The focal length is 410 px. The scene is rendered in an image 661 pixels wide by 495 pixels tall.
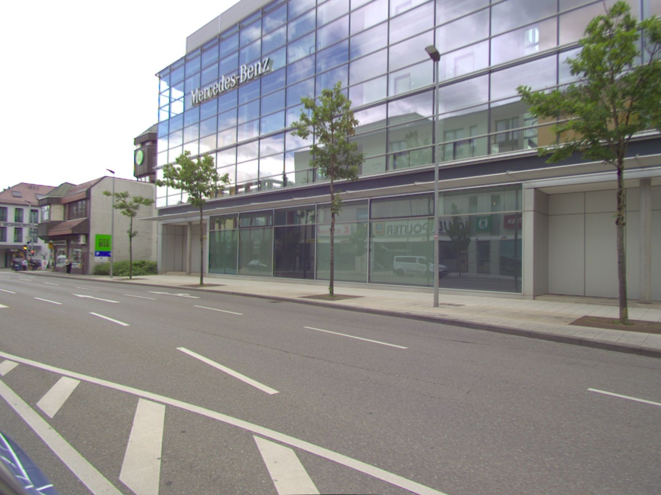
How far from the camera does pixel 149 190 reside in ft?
138

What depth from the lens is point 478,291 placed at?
16.1 metres

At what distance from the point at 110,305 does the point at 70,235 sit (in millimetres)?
34159

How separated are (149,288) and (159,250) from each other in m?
14.7

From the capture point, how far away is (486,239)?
16.0 metres

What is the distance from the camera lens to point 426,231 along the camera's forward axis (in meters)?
17.7

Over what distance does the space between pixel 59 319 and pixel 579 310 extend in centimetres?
1371

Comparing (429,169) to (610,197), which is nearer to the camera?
(610,197)

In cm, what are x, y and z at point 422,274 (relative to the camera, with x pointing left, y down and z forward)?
(-402, 112, 1792)

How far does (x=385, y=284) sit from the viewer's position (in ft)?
62.4

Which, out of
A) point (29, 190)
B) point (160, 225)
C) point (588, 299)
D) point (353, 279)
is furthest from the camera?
point (29, 190)

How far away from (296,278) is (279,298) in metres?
7.25

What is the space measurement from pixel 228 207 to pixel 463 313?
17630 mm

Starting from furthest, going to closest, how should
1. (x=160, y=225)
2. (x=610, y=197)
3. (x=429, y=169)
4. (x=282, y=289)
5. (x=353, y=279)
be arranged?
(x=160, y=225) > (x=353, y=279) > (x=282, y=289) > (x=429, y=169) > (x=610, y=197)

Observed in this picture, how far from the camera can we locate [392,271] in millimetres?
18994

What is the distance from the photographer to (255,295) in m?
17.3

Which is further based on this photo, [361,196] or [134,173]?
[134,173]

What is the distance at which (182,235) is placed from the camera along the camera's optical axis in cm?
3593

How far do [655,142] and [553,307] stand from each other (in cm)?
582

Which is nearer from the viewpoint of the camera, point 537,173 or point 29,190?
point 537,173

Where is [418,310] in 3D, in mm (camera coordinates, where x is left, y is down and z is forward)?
(-2548, 1767, 11882)

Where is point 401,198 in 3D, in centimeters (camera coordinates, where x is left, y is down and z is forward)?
(-336, -227, 1943)

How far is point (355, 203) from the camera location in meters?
21.1
